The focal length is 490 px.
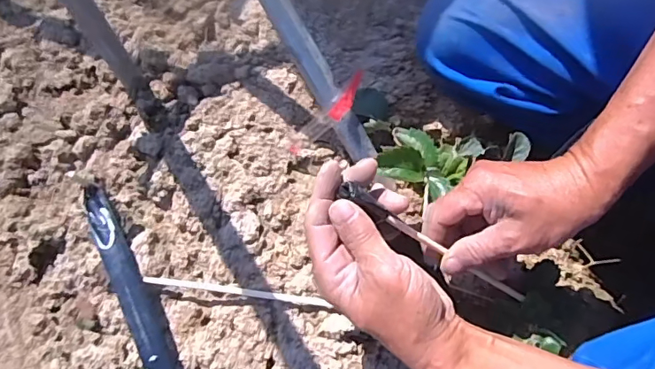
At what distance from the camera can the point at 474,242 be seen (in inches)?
14.61

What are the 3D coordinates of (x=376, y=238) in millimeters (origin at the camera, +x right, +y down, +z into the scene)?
(33, 36, 325)

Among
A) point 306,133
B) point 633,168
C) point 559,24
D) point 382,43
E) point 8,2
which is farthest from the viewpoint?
point 8,2

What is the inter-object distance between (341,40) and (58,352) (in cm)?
44.3

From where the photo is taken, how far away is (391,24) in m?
0.614

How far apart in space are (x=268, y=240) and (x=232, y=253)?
0.119 feet

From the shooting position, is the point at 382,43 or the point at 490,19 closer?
the point at 490,19

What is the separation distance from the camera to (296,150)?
0.502m

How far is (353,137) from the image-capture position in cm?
47.1

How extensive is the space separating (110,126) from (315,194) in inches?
12.23

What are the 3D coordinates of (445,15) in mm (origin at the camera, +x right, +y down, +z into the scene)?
(110, -157, 457)

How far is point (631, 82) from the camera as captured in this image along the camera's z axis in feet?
1.090

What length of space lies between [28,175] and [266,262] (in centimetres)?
32.5

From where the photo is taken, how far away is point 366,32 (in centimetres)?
59.1

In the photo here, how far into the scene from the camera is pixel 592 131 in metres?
0.348

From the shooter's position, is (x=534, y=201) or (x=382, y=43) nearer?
(x=534, y=201)

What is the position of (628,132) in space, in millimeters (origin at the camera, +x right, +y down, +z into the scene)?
(200, -35, 326)

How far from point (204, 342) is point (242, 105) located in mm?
239

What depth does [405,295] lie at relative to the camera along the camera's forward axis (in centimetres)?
30.9

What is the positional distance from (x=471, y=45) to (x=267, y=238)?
0.263 meters

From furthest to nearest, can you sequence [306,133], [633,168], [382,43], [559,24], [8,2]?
[8,2] → [382,43] → [306,133] → [559,24] → [633,168]

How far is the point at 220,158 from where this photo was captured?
19.39 inches

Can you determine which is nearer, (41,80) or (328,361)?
(328,361)
